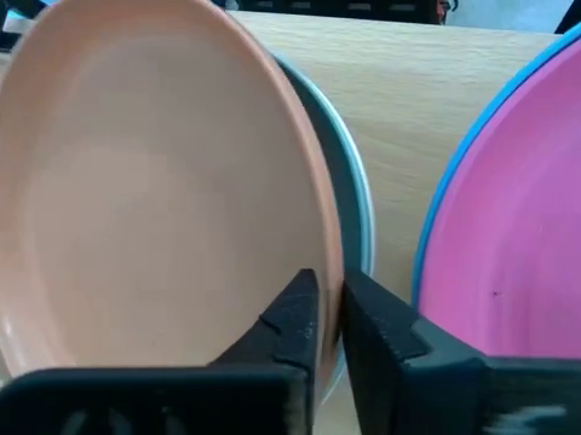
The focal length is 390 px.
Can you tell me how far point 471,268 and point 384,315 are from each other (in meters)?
0.061

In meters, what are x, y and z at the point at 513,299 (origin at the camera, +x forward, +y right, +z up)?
(0.126, 0.072, -0.026)

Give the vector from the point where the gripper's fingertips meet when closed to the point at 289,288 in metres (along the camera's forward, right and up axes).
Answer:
(-0.020, -0.011, 0.003)

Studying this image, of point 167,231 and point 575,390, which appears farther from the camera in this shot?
point 167,231

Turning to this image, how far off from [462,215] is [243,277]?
0.070 m

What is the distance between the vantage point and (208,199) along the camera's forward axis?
0.129 m

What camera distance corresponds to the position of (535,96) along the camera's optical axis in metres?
0.113

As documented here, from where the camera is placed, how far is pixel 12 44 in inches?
17.95

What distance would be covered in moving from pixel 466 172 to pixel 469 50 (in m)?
0.083

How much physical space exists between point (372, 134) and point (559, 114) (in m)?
0.075

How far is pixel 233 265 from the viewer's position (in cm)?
12.8

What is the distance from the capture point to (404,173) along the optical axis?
17.1cm

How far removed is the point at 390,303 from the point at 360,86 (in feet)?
0.422

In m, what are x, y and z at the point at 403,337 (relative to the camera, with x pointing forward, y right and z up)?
(0.066, 0.019, -0.020)

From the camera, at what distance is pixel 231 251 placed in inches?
5.01

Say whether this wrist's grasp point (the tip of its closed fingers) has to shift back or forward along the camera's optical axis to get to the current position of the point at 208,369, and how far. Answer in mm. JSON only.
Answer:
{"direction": "back", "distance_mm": 74}

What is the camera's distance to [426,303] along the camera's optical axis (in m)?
0.113

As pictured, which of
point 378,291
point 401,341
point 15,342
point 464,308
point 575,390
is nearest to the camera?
point 575,390

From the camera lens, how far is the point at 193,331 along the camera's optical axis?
0.456ft

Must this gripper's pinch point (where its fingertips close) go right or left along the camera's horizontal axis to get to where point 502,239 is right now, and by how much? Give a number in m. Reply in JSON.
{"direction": "right", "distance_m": 0.057}

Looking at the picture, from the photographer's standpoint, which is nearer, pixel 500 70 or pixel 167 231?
pixel 167 231

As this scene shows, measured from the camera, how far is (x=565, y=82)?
0.370 feet

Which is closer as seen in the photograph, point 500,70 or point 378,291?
point 378,291

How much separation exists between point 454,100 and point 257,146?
100 millimetres

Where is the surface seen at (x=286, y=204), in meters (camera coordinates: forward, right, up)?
(0.114, -0.001, 0.004)

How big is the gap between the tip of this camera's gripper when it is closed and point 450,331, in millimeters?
42

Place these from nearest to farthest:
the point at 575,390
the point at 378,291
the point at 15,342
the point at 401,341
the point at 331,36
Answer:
the point at 575,390, the point at 401,341, the point at 378,291, the point at 15,342, the point at 331,36
